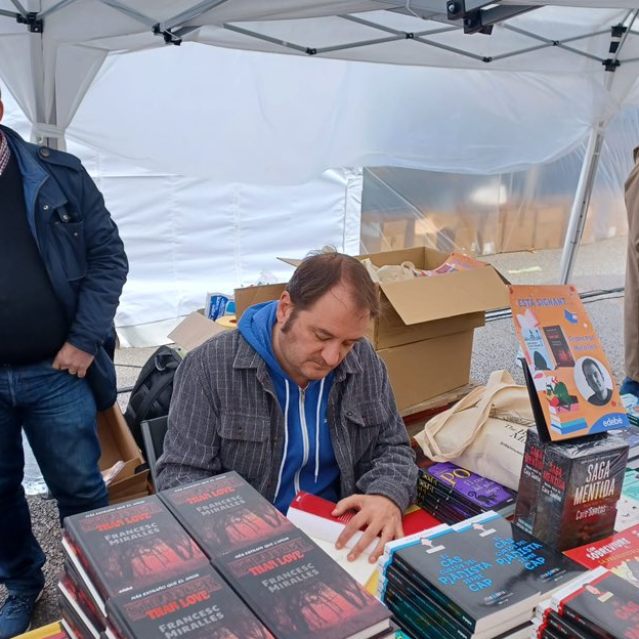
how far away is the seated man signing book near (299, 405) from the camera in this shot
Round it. It's about 5 feet away.
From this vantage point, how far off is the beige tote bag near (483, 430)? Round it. 6 feet.
